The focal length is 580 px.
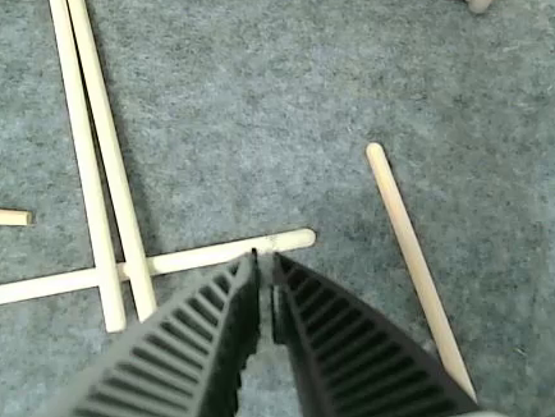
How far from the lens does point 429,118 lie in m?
0.192

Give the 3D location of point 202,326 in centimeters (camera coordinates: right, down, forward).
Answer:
(-1.3, 2.1, 10.7)

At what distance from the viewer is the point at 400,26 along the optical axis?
200 mm

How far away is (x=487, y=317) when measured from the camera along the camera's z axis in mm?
177

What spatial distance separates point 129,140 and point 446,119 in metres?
0.107

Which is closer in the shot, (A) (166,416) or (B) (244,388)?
(A) (166,416)

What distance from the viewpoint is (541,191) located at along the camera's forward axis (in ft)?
0.608

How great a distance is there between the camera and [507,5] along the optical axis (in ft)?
0.660

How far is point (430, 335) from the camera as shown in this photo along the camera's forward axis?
176 millimetres

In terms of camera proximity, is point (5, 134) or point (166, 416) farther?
point (5, 134)

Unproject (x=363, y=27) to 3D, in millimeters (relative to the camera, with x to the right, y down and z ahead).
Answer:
(31, -64, 201)

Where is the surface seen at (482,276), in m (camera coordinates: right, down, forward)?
(0.065, 0.022, 0.180)

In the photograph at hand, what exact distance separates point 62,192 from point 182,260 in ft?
0.150

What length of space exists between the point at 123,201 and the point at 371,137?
3.25 inches

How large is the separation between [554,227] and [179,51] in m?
0.139

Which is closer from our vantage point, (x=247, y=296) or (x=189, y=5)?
(x=247, y=296)

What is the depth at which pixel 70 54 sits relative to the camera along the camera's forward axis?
200 mm

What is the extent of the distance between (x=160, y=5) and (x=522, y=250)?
0.149 metres

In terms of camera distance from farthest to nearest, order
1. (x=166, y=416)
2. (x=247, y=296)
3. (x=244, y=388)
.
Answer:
(x=244, y=388)
(x=247, y=296)
(x=166, y=416)

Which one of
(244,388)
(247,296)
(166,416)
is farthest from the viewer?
(244,388)

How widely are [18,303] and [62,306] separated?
0.013 m

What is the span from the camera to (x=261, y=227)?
0.186 meters

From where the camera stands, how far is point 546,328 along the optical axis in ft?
0.575
